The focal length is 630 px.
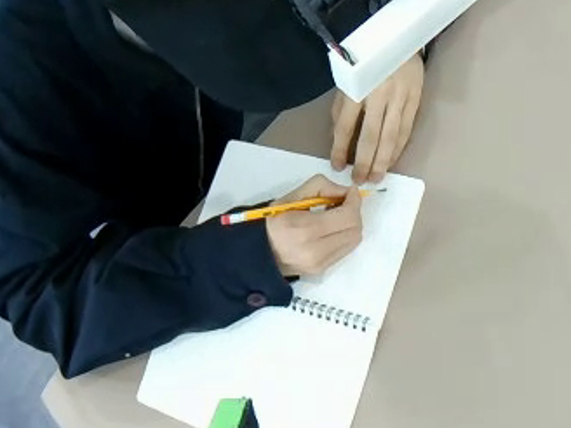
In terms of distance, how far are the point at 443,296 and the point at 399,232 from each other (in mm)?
70

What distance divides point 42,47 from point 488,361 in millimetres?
477

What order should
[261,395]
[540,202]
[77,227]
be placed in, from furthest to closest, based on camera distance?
[77,227]
[261,395]
[540,202]

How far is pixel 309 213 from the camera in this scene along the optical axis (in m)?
0.53

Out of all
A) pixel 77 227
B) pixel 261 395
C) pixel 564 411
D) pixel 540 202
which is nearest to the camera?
pixel 564 411

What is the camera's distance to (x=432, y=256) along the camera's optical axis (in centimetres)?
53.9

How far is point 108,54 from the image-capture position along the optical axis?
567mm

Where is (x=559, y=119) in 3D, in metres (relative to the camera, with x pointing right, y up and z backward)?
(0.249, 0.088, -0.534)

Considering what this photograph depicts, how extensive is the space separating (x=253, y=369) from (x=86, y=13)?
35.4cm

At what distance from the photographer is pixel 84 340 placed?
56.0 centimetres

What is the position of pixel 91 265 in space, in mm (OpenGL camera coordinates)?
(-182, -47, -570)

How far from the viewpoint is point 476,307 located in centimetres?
51.3

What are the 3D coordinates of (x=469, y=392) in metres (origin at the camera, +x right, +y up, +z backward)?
(0.150, -0.150, -0.495)

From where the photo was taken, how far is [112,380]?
611 millimetres

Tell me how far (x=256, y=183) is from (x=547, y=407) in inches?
13.36

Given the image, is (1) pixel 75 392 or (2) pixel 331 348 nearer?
(2) pixel 331 348

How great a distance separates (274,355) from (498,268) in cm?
21.3

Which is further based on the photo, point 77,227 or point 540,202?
point 77,227

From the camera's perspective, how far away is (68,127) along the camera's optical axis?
58.3 centimetres

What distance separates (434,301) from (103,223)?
0.34 metres

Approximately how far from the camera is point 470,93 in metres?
0.57

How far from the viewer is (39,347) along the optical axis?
594mm

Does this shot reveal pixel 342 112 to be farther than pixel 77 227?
No
